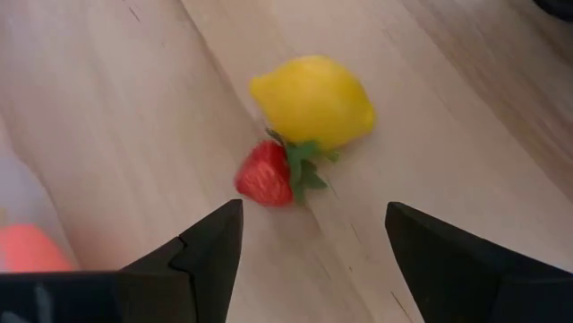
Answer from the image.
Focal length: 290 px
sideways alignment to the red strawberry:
2.0 cm left
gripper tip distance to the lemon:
4.8 cm
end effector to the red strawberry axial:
2.4 cm
